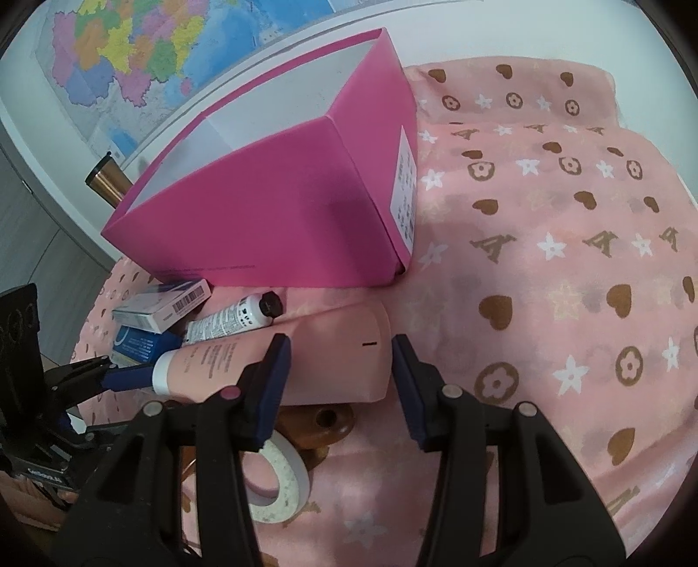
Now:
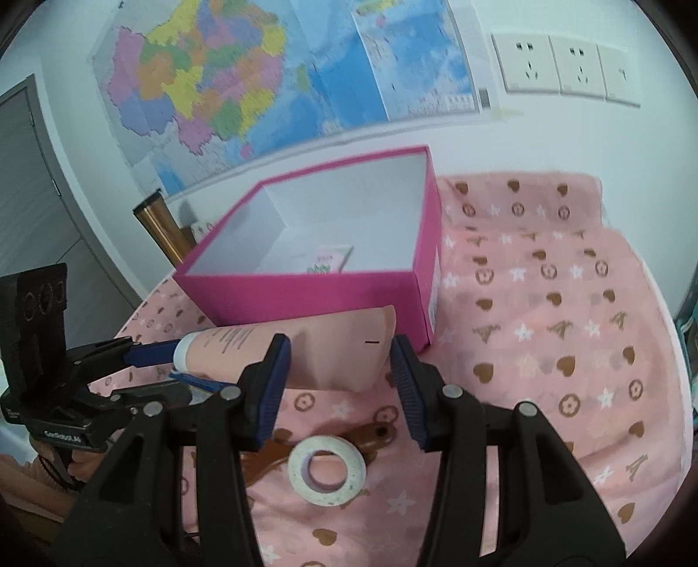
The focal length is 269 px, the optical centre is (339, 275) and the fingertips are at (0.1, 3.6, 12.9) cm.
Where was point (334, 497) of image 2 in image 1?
[268, 514]
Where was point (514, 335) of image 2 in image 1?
[539, 250]
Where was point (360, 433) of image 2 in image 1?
[298, 421]
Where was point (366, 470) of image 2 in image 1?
[310, 477]
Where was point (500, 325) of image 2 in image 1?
[515, 235]
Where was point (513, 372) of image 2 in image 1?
[544, 310]
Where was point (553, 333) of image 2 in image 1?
[594, 247]
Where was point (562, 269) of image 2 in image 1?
[586, 164]
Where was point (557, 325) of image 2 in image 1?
[597, 237]
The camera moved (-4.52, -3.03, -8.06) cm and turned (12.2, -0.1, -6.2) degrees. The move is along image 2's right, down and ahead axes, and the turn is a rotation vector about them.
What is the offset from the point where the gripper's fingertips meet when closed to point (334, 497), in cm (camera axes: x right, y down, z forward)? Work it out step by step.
Same point in image 1: (268, 514)
Lens distortion: too large to triangulate
Depth ~ 14.5 cm
Right of the camera ~ -0.3 cm
Down from the camera ~ 16.0 cm
Offset = (right, down, depth) - fingertips = (-0.3, 16.0, 14.5) - (0.1, 3.6, 12.9) = (-0.4, 12.4, 1.6) cm
Is that point where the fingertips would close? no
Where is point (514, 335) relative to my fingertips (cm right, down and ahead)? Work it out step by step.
Same point in image 1: (539, 250)
Lens distortion: too large to triangulate
Depth ~ 20.2 cm
Right of the camera ~ 16.0 cm
Down from the camera ~ 5.5 cm
Offset = (right, down, depth) - fingertips = (16.0, 5.5, 20.2) - (0.1, 3.6, 12.9) = (15.9, 1.9, 7.3) cm
Is that point where the fingertips would close? no
